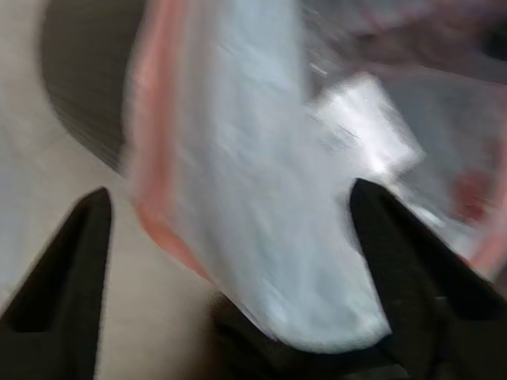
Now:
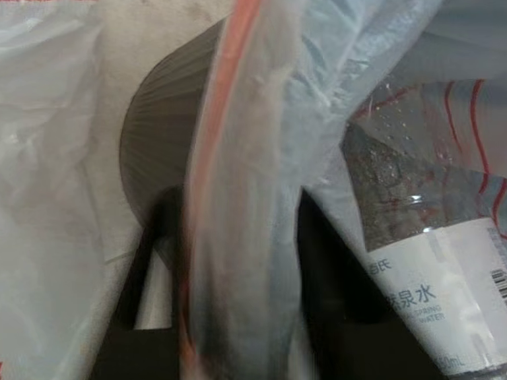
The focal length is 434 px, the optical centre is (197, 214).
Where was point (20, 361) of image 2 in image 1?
out of view
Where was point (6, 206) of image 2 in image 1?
out of view
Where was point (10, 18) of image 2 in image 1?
out of view
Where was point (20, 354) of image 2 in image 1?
out of view
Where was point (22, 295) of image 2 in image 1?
out of view
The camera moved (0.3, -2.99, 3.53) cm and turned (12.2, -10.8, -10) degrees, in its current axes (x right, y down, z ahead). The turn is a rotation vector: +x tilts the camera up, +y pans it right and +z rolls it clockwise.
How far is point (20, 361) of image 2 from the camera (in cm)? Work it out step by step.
Match in image 1: out of view, so can't triangulate
Estimated depth: about 33.3 cm
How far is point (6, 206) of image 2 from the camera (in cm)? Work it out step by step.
Match in image 1: out of view, so can't triangulate
Estimated depth: about 29.7 cm
